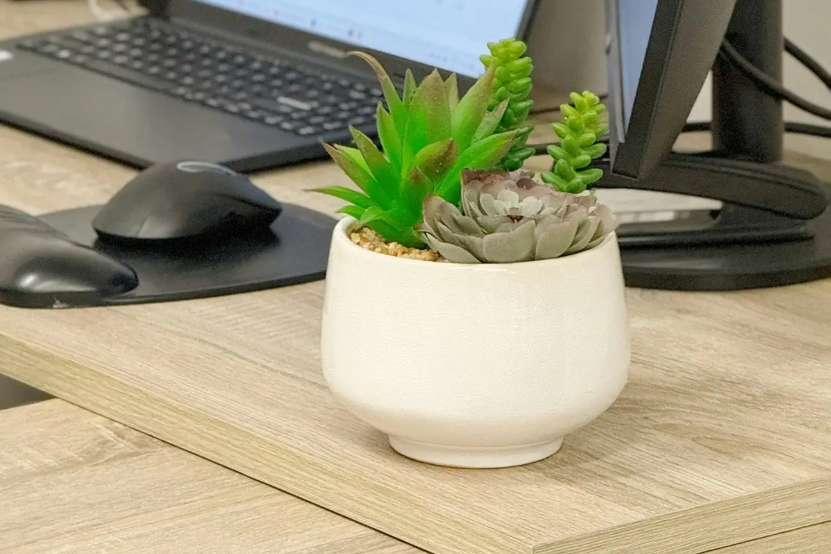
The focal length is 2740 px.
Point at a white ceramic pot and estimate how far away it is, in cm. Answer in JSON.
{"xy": [473, 349], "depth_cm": 118.3}
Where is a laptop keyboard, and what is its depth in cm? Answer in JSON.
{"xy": [215, 76], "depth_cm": 181.0}
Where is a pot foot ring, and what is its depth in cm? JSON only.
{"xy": [473, 454], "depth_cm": 121.4}
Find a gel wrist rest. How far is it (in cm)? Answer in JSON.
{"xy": [115, 268], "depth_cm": 140.8}
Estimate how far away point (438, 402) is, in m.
1.188
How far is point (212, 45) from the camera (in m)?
1.893
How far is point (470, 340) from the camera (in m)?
1.182
